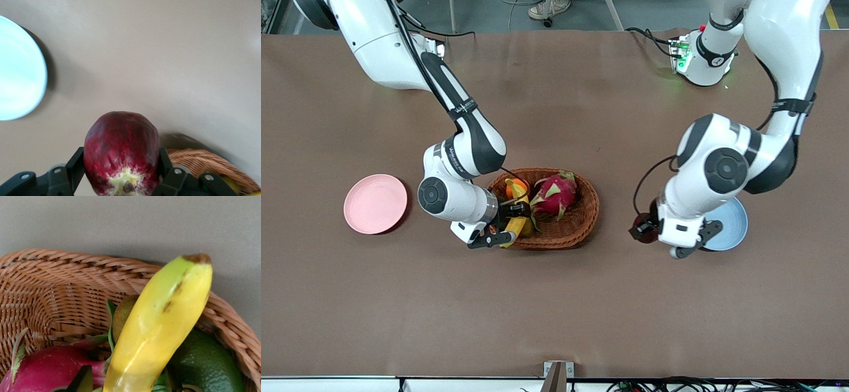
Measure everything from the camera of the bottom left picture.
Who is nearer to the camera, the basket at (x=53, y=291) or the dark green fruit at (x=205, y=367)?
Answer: the dark green fruit
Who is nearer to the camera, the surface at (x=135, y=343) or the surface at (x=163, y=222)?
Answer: the surface at (x=135, y=343)
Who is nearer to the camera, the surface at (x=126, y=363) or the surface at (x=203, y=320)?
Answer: the surface at (x=126, y=363)
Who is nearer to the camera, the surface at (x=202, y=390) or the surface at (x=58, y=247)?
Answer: the surface at (x=202, y=390)
